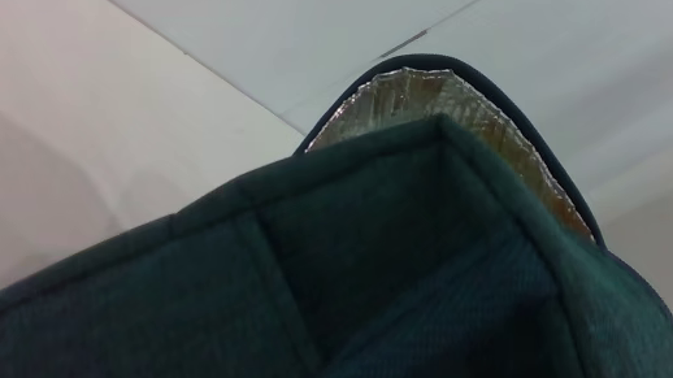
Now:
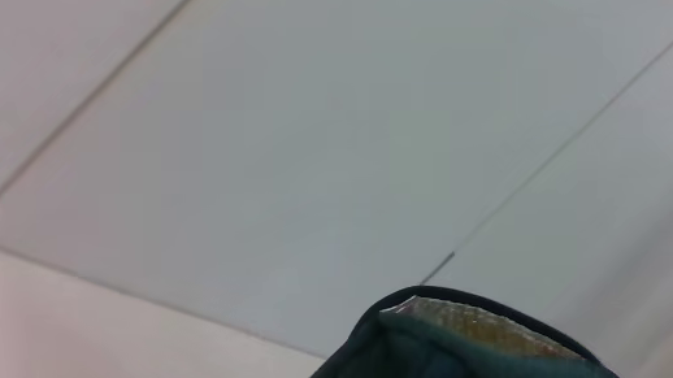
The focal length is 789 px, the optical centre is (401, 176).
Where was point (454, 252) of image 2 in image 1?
[426, 28]
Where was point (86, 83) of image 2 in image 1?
out of view
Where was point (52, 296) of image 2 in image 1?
out of view
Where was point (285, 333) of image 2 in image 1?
[226, 63]
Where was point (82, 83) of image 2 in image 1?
out of view
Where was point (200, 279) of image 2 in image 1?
out of view
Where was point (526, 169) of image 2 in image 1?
out of view
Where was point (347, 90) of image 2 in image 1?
out of view
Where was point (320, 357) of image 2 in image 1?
[258, 103]
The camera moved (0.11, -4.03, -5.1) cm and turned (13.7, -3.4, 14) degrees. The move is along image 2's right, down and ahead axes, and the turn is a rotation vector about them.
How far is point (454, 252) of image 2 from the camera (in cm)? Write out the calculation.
Match in image 1: (426, 28)
Lens distortion: small
With the camera's turn undone = (426, 28) rotated by (-13.7, 3.4, -14) degrees = (459, 209)
Parallax in y = 209 − 252 = -43 px
Pixels from centre = 209 − 176 = 33 px
Depth = (focal length × move down − pixels from centre × move ahead) ÷ parallax = (789 × (-4.03) − 33 × (-5.1)) ÷ (-43) = (-3179.67 − (-168.3)) ÷ (-43) = -3011.37 ÷ (-43) = 70.0 cm
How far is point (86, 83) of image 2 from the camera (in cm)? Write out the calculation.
Match in image 1: out of view, so can't triangulate
Estimated depth ≈ 38.0 cm
